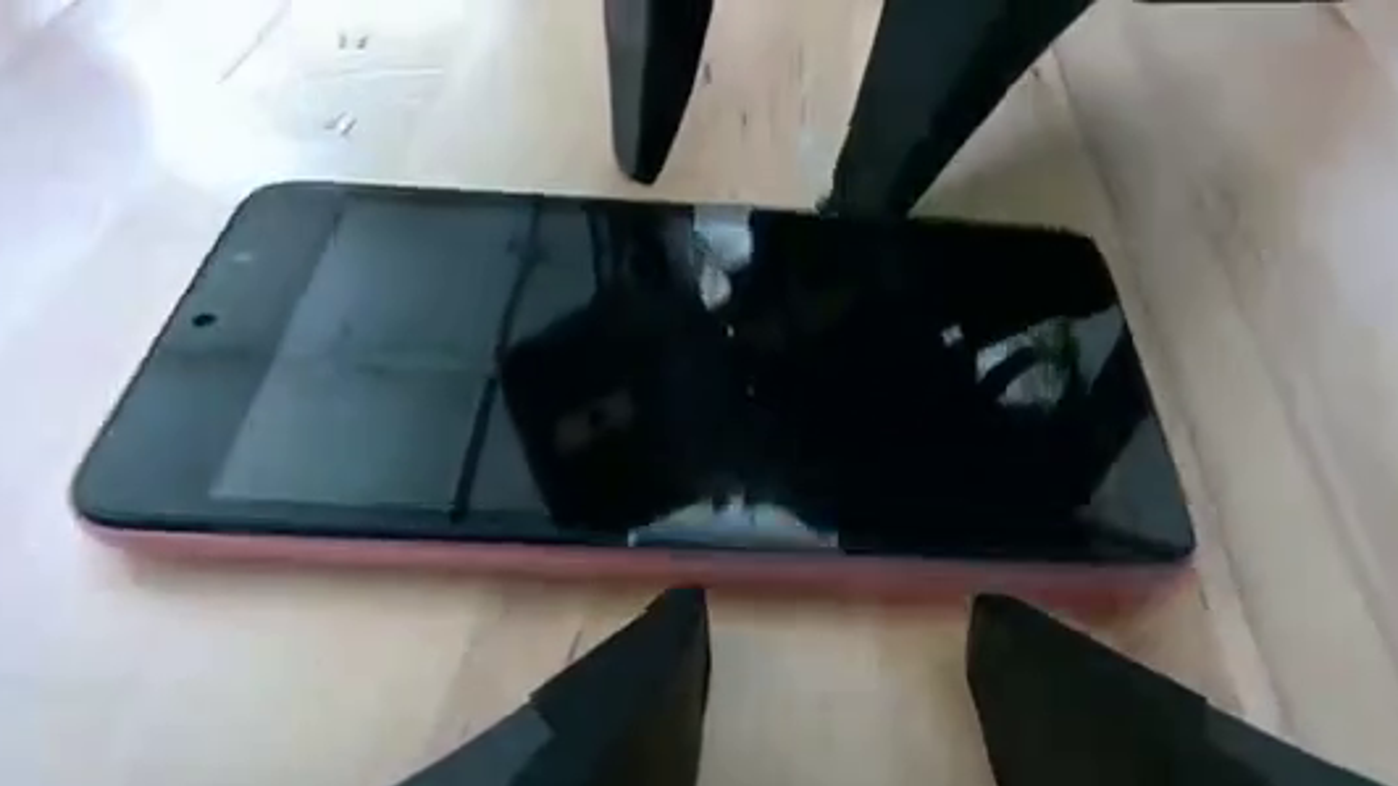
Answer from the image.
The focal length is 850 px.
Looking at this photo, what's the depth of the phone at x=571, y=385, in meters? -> 0.122
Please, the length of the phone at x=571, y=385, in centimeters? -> 14.5
